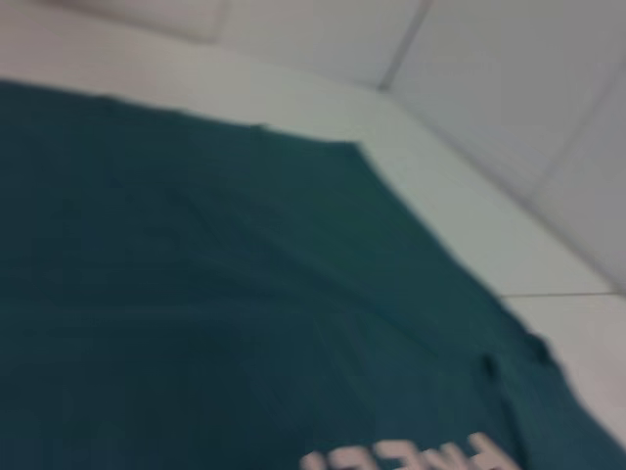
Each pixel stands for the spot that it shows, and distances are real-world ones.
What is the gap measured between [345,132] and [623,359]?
479 mm

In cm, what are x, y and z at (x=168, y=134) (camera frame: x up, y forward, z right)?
(11.1, 63.8, -14.7)

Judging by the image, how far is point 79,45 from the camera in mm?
746

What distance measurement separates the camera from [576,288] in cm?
78.2

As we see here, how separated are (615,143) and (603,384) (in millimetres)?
411

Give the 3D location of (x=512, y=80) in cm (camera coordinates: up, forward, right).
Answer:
(26.0, 98.8, 33.7)

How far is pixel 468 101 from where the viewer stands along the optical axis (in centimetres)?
105.4

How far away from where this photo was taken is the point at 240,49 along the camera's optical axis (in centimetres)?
99.4

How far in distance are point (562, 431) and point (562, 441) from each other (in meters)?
0.01

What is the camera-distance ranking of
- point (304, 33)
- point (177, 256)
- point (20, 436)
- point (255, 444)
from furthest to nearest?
point (304, 33) → point (177, 256) → point (255, 444) → point (20, 436)

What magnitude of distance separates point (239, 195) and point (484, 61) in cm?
62.8

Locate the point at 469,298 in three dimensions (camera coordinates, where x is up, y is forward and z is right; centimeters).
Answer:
(-6.1, 62.0, 16.9)

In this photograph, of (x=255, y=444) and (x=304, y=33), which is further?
(x=304, y=33)

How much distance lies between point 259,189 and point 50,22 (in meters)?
0.38

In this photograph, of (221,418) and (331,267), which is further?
(331,267)

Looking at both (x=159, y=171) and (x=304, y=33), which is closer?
(x=159, y=171)

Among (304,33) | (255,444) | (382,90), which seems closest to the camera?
(255,444)

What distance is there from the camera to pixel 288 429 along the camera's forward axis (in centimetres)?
37.1

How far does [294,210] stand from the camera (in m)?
0.62

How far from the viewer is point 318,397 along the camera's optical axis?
40.6cm

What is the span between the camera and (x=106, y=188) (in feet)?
1.66

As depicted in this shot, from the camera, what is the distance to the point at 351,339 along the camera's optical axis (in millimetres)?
475

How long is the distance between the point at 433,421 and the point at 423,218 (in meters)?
0.35
